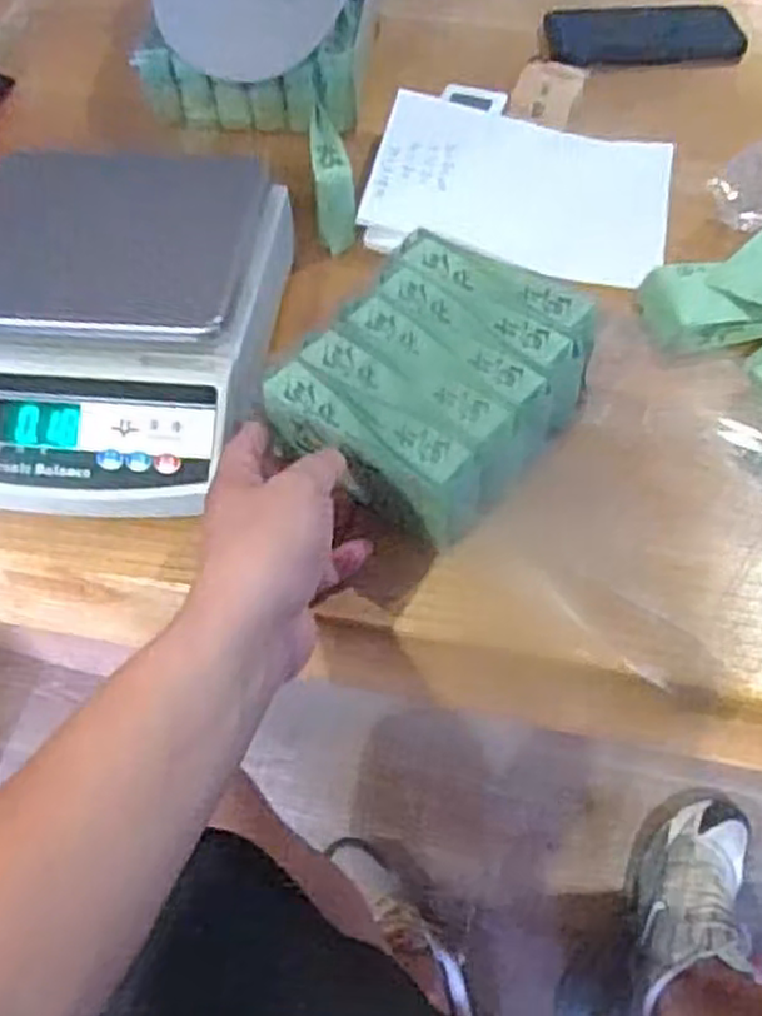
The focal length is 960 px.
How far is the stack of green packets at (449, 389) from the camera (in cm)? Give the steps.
Opposite edges: (575, 291), (373, 511)
True size: about 17.4 cm
Size in the image = sqrt((575 - 373)^2 + (511 - 291)^2) = 299 px
Distance = focal length * true size / size in the image = 960 * 17.4 / 299 = 55.9 cm
